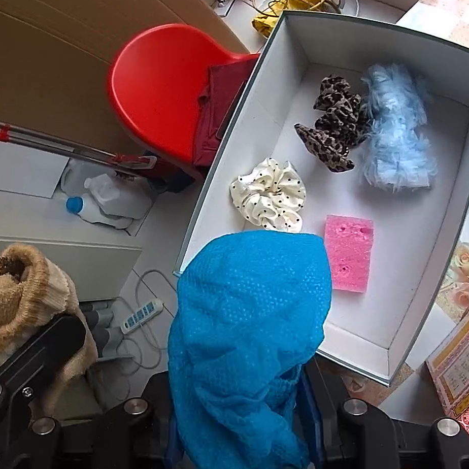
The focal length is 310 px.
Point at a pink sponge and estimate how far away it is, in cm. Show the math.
Location: (349, 253)
Edges: (343, 291), (350, 216)
Size in the image = √((350 − 343)² + (291 − 216)²) = 75 px
True size ≈ 7.1 cm
Depth = focal length × true size / size in the image = 310 × 7.1 / 75 = 29.3 cm
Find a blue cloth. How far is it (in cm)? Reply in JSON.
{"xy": [247, 335], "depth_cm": 8.0}
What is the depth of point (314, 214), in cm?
31.8
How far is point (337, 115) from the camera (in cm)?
25.6
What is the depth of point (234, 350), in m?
0.076
